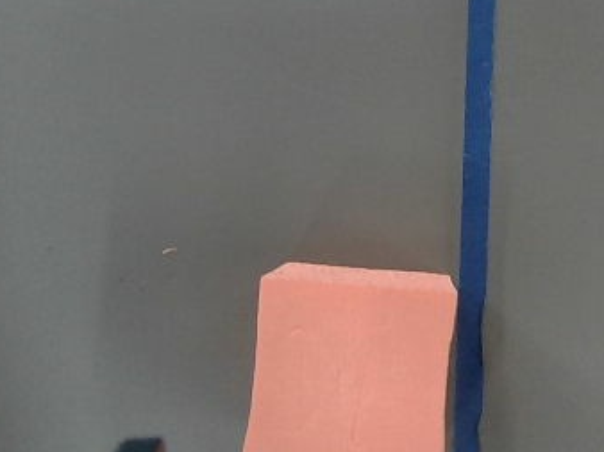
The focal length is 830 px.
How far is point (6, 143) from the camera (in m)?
0.31
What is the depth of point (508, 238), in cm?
29.6
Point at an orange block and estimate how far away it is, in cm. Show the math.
Pixel: (354, 340)
Opposite edges: (254, 375), (445, 392)
Apparent span = √((445 - 254)² + (392 - 375)²) = 192 px
Actual span ≈ 5.5 cm
Distance = focal length × actual span / apparent span = 830 × 5.5 / 192 = 23.8 cm
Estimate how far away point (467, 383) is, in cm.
29.5
